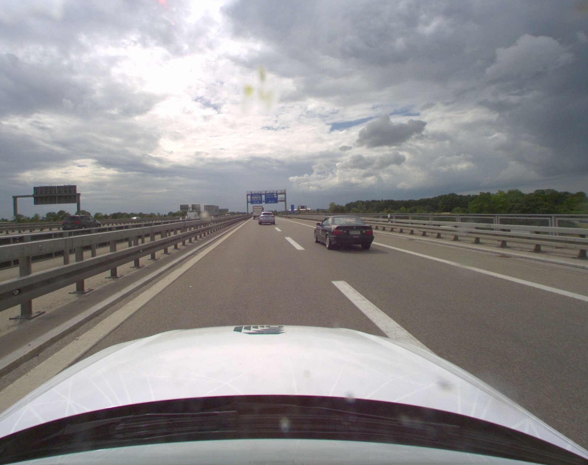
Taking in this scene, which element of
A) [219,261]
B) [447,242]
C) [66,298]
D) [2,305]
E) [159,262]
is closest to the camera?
[2,305]

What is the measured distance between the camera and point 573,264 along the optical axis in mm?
8977

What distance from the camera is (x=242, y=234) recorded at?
66.8 feet

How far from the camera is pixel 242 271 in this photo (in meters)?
7.70

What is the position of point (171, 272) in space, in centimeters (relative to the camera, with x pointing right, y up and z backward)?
(-315, -101, -752)

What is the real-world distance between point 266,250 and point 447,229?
867 cm

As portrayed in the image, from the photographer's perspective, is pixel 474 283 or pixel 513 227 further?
pixel 513 227

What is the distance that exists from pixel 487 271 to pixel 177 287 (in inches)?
283

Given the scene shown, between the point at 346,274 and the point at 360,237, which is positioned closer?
the point at 346,274

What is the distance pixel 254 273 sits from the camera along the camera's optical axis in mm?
7554

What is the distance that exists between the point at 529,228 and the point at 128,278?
1221 centimetres

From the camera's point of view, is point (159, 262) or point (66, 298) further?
point (159, 262)

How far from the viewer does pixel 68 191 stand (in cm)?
6295

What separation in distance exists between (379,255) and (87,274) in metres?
8.47

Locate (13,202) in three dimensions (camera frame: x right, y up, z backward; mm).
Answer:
(-63389, 6414, -60900)

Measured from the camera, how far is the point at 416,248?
41.2ft

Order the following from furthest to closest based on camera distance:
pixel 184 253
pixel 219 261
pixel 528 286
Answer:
pixel 184 253
pixel 219 261
pixel 528 286

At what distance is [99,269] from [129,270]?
2.17 m

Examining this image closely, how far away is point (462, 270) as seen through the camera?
322 inches

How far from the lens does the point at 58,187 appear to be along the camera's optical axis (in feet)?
206

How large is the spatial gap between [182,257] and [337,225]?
18.5ft

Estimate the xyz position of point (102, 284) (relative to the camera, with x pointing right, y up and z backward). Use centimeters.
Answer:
(-388, -105, -581)

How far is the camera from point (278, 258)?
392 inches
